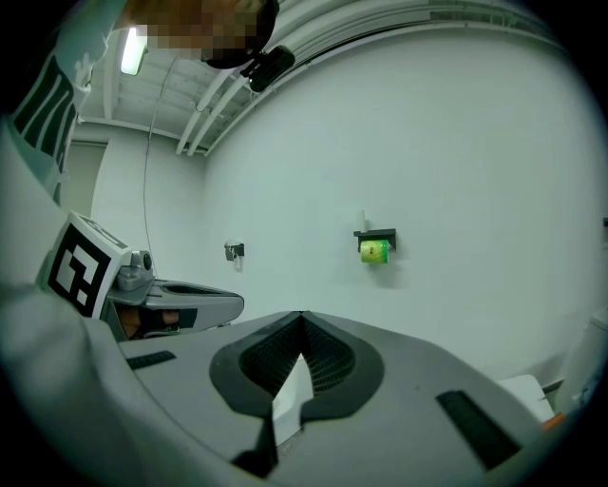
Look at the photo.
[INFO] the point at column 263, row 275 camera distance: 1.014 m
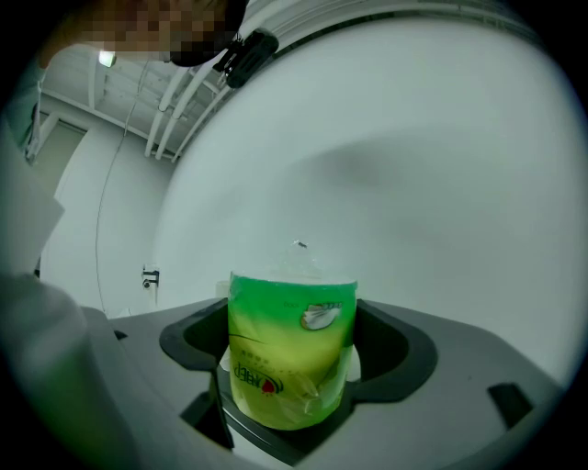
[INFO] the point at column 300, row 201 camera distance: 0.178 m
